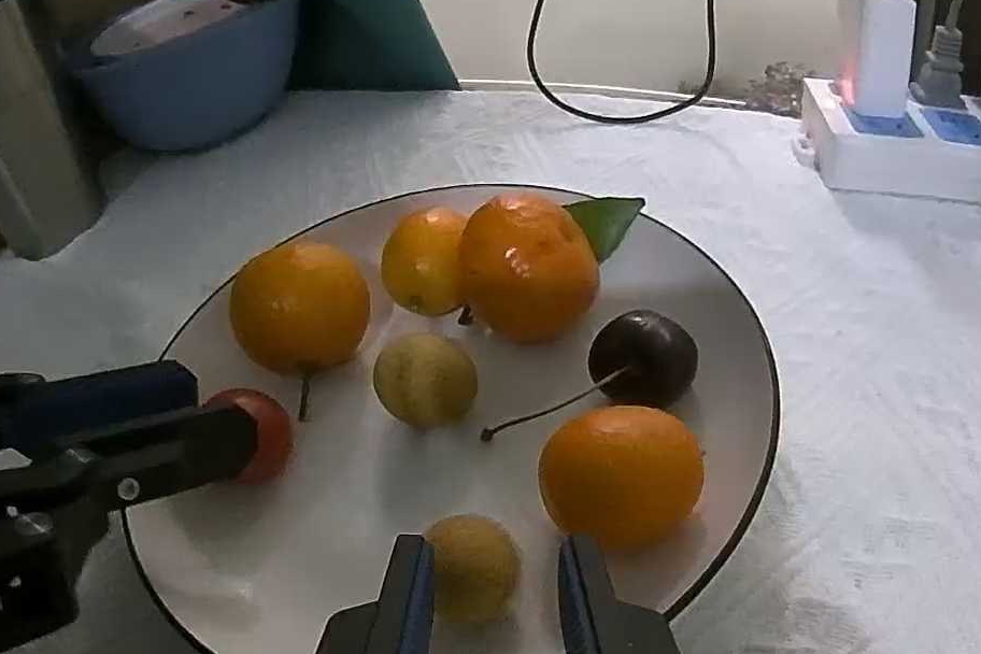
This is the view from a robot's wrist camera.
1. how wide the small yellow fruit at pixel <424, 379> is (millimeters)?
Somewhere near 29 millimeters.
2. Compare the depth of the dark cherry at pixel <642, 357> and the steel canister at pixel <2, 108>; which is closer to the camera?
the dark cherry
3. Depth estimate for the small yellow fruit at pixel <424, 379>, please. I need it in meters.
Depth: 0.174 meters.
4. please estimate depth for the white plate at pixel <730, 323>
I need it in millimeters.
About 170 millimeters.
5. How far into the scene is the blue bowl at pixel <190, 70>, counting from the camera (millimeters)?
Looks like 303 millimeters.
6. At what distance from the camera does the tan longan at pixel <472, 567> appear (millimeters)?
Its depth is about 118 millimeters.
